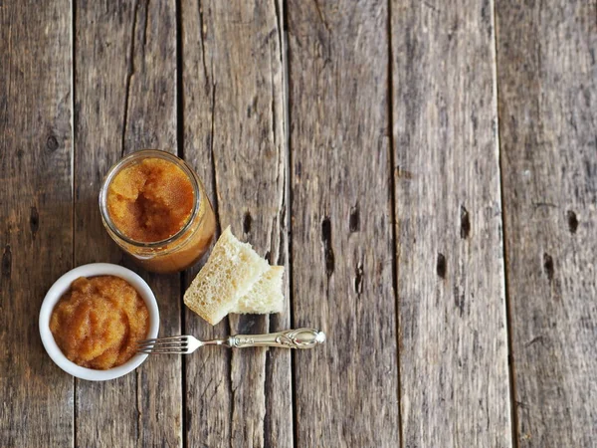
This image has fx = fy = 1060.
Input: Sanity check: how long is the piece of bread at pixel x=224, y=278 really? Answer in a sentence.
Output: From one end to the other, the piece of bread at pixel x=224, y=278 is roughly 7.1 cm.
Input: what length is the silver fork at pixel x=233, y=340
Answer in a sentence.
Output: In real life, the silver fork at pixel x=233, y=340 is about 15.8 cm long.
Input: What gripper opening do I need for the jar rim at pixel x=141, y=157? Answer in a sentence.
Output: The physical width of the jar rim at pixel x=141, y=157 comes out to 7.8 cm.
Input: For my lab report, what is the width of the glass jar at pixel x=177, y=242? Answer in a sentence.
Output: The real width of the glass jar at pixel x=177, y=242 is roughly 7.9 cm.
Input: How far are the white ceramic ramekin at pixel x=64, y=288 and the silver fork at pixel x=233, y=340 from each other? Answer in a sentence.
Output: Between the white ceramic ramekin at pixel x=64, y=288 and the silver fork at pixel x=233, y=340, the distance is 14.6 cm.
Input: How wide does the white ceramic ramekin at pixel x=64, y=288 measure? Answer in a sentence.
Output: Width-wise, the white ceramic ramekin at pixel x=64, y=288 comes in at 9.8 cm.
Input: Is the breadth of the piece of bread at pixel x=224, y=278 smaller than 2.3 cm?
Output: no
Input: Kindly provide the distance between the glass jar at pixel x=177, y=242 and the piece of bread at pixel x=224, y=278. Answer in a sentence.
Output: From the glass jar at pixel x=177, y=242 to the piece of bread at pixel x=224, y=278 it is 6.1 cm.
